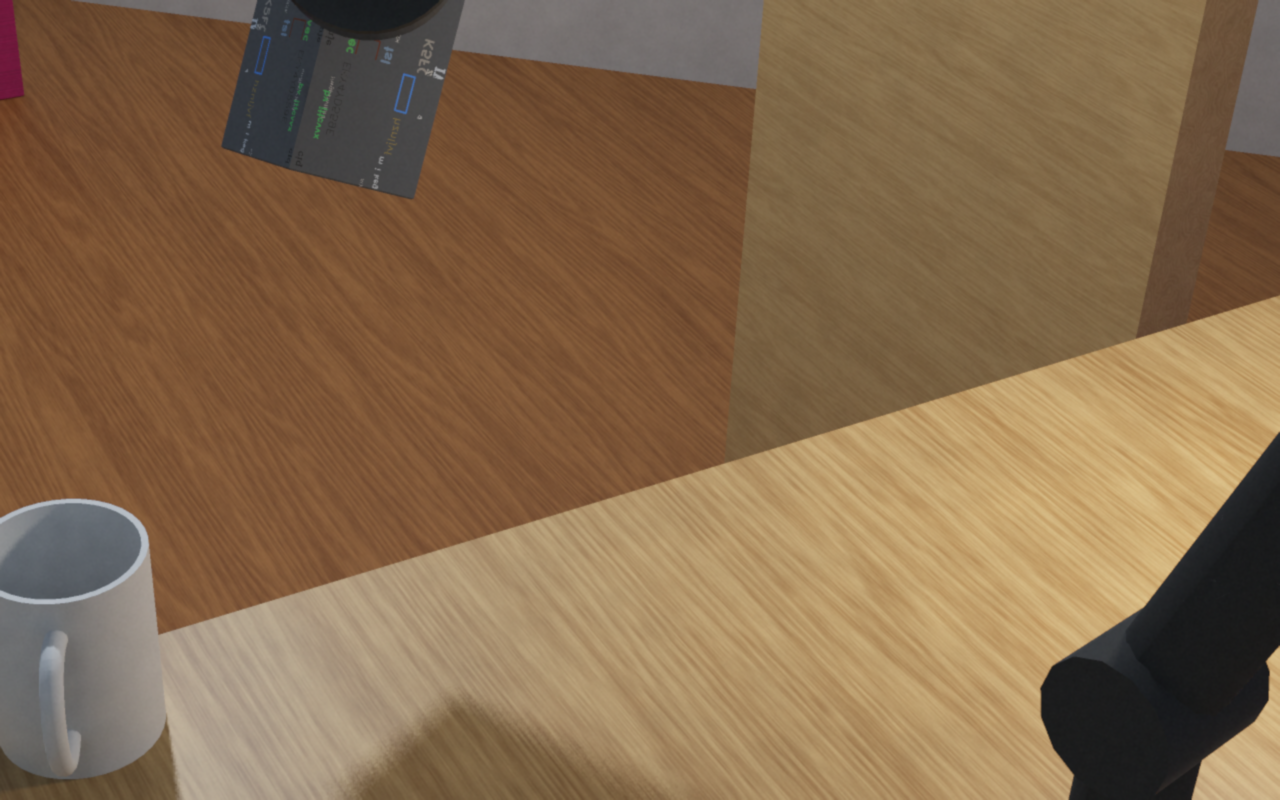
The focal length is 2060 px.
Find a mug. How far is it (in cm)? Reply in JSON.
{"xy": [77, 640], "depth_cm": 88.7}
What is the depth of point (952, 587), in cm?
107.7
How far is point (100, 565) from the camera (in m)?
0.953
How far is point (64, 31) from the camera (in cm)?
389.7
